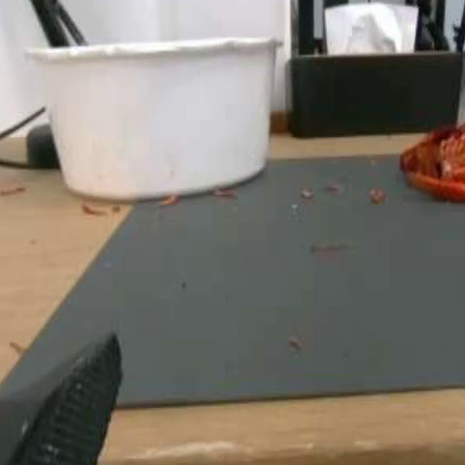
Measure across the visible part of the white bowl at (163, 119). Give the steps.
Physical span ≈ 18.2 cm
Endpoints: (52, 126), (268, 114)
Apparent span = √((268 − 52)² + (126 − 114)²) = 216 px
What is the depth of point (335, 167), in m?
0.50
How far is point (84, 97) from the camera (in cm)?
38.7
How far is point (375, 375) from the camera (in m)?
0.20
